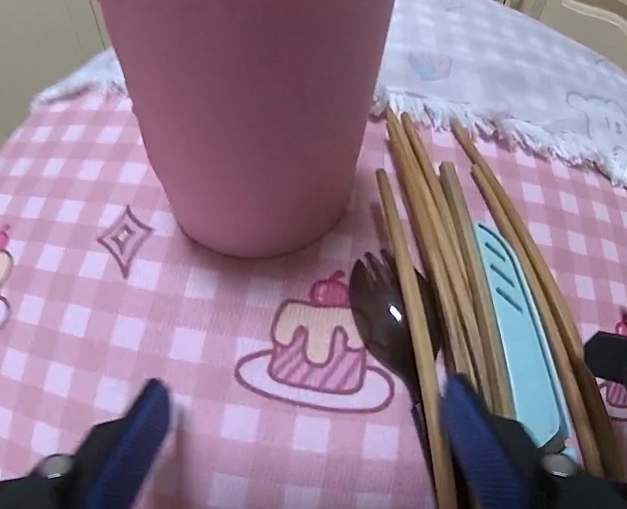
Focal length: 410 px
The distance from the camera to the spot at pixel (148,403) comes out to 9.8cm.
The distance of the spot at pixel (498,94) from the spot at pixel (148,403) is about 23.9cm.
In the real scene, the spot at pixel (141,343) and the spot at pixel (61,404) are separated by 4.1cm, point to point.
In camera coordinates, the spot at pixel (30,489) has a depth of 5.8cm.
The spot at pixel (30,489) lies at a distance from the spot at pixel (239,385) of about 8.3cm.
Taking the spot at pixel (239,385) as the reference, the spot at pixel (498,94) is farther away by 8.1cm.
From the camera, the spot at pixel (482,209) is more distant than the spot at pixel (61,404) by 5.4cm.
